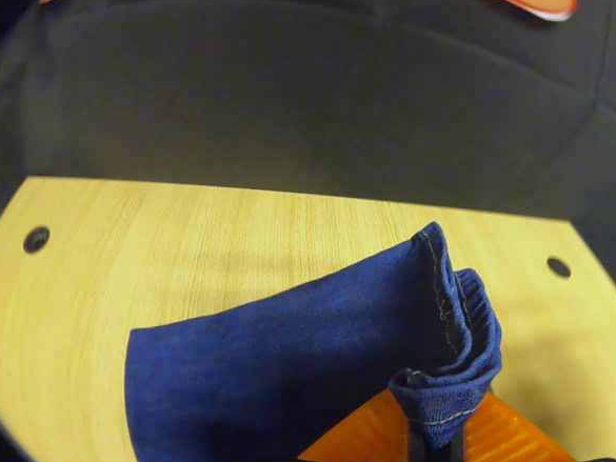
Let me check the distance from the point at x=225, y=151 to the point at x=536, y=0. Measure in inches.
18.2 in
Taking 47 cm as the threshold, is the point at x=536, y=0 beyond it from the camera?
no
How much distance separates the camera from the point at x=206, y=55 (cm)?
34.6 cm
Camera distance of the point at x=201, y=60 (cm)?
35.2 cm
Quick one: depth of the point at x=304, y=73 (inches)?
14.5 in
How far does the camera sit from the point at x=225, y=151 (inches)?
19.1 in
